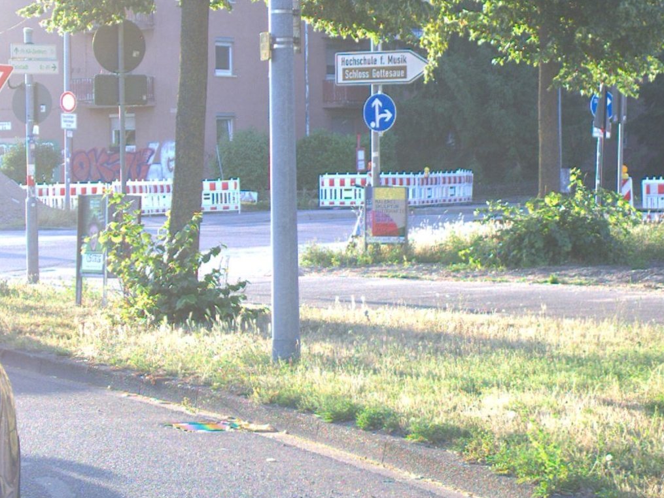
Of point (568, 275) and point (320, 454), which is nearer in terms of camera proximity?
point (320, 454)

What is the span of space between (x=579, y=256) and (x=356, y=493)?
20897 millimetres

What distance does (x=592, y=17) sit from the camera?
31.9 metres

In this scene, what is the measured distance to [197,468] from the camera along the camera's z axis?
37.4 ft

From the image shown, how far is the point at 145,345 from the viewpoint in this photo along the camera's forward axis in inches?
691

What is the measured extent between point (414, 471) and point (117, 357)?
535 cm

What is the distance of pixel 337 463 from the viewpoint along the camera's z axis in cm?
1155

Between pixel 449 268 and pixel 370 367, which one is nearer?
pixel 370 367

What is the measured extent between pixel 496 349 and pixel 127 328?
4210mm

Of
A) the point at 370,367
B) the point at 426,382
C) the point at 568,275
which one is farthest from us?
the point at 568,275

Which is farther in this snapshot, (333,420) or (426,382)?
(426,382)

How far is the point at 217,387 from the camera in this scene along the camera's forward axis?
571 inches

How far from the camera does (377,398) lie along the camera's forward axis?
13238 millimetres

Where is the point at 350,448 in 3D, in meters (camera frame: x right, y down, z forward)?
(0.10, 1.08, 12.21)

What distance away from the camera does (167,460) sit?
1156 centimetres

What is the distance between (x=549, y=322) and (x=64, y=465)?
8.82 meters

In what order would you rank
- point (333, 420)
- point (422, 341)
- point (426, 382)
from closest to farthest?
point (333, 420) < point (426, 382) < point (422, 341)

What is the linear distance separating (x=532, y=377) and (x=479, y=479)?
3.96 metres

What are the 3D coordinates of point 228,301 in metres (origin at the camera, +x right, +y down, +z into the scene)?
(-0.96, 0.48, 20.87)

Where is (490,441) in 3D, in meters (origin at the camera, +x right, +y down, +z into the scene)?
(0.78, 0.94, 11.12)

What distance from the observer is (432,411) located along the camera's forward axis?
12552 mm

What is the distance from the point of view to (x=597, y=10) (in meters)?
31.8

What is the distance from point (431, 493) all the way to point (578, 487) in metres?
0.99
